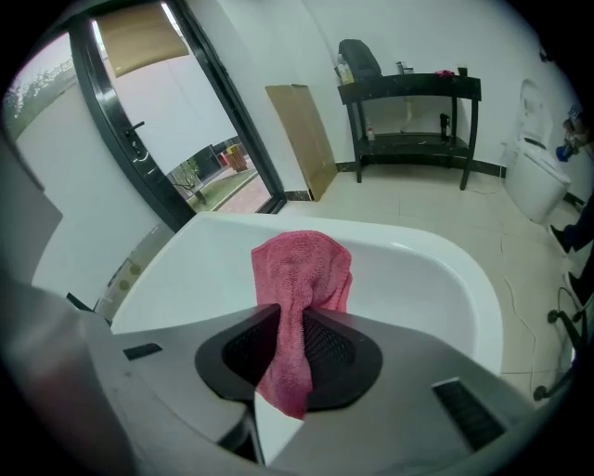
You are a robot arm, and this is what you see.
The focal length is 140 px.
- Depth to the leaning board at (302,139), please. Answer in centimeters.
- around 95.1 cm
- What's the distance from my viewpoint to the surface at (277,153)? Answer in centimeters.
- around 100.1 cm
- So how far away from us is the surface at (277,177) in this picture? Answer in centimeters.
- around 116.8 cm
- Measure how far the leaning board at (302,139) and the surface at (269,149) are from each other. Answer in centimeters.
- around 26.5 cm
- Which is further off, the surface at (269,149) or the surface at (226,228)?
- the surface at (269,149)
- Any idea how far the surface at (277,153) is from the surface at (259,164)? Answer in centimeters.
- around 18.3 cm
